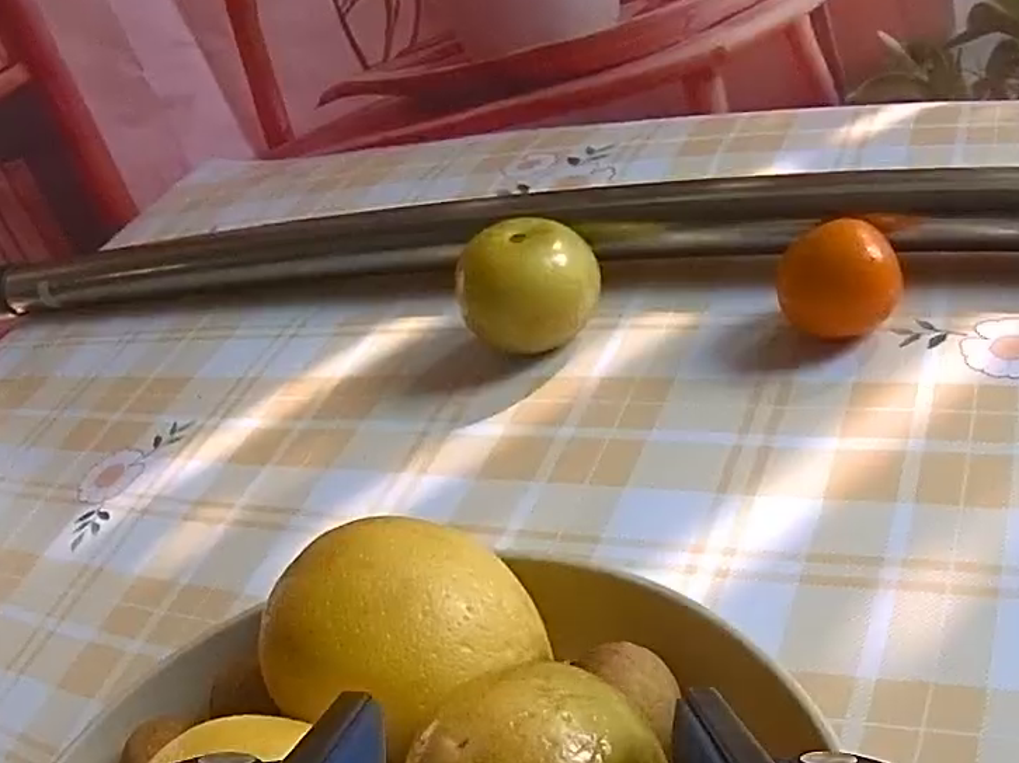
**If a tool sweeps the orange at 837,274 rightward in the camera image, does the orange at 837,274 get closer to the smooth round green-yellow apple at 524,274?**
no

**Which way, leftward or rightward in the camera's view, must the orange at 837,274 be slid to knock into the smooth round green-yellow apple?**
leftward

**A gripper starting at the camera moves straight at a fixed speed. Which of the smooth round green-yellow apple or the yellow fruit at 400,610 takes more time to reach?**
the smooth round green-yellow apple

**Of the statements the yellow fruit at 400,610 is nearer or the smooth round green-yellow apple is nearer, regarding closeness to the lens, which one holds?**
the yellow fruit is nearer

